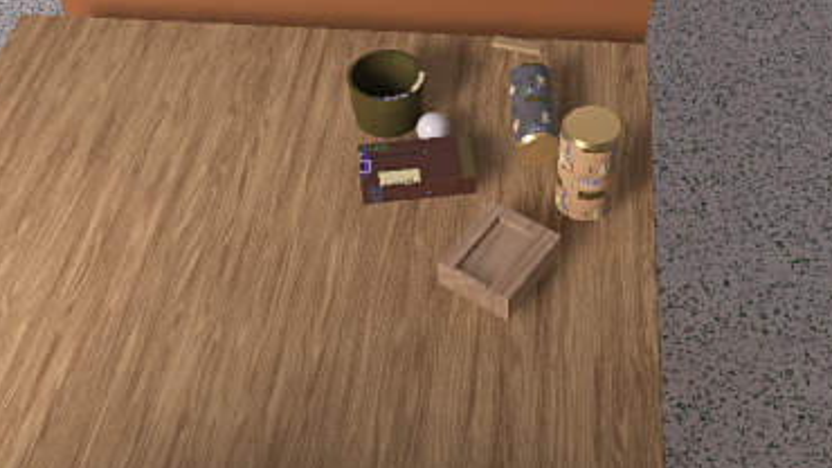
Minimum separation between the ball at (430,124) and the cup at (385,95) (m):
0.010
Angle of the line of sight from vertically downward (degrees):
40
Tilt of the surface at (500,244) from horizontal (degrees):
0
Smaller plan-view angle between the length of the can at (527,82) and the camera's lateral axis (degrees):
90
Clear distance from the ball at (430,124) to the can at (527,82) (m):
0.075
